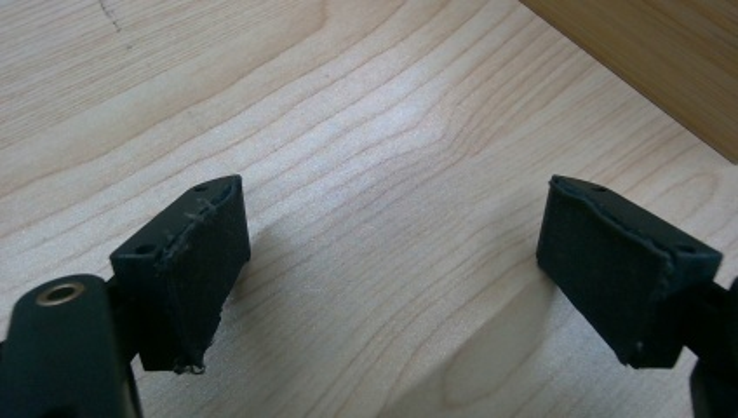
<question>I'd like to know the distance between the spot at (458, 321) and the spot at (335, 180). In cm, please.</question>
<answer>5.1 cm</answer>
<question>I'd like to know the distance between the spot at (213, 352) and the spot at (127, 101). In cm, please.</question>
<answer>8.5 cm</answer>
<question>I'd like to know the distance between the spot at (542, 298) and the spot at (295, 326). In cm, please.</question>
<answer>6.3 cm</answer>
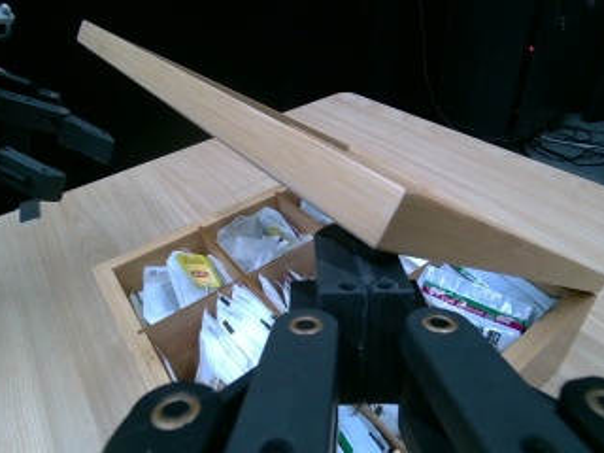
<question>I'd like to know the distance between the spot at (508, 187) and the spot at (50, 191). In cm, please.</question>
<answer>43.1 cm</answer>
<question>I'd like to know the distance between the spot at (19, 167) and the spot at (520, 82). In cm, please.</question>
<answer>178.8 cm</answer>
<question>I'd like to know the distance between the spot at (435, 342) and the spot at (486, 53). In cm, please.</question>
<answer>183.4 cm</answer>
